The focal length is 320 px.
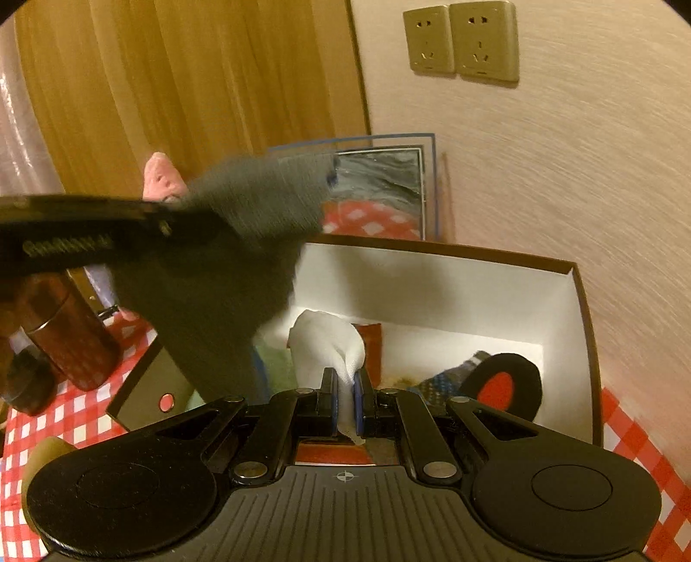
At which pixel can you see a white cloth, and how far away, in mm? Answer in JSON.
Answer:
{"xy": [328, 346], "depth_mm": 165}

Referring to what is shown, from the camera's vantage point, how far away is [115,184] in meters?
0.373

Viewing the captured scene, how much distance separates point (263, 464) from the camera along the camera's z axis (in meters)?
0.062

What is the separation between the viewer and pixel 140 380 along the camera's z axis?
0.765 ft

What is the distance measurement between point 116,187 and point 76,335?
224 mm

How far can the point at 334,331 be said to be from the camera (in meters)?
0.172

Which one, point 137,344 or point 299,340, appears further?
point 137,344

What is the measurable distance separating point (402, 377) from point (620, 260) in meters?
0.243

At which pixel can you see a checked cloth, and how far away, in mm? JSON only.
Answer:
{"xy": [449, 378], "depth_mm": 268}

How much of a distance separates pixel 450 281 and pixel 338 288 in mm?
126

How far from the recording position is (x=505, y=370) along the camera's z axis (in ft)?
0.796

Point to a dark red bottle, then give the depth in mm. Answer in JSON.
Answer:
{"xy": [73, 337], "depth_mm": 325}

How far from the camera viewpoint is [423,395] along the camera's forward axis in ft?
0.872

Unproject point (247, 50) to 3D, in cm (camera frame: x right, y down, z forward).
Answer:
(-14.0, -35.6, 34.8)

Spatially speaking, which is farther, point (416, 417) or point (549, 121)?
point (549, 121)

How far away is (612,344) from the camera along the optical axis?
0.238 m

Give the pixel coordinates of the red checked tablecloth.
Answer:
(73, 415)

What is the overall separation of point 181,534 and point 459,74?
0.404 meters

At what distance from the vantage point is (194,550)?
0.035 metres

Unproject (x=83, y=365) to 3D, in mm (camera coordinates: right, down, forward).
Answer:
(-376, 96, 347)

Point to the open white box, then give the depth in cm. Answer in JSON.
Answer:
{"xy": [579, 294], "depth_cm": 21.1}

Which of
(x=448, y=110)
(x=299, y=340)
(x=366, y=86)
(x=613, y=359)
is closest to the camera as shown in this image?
(x=299, y=340)
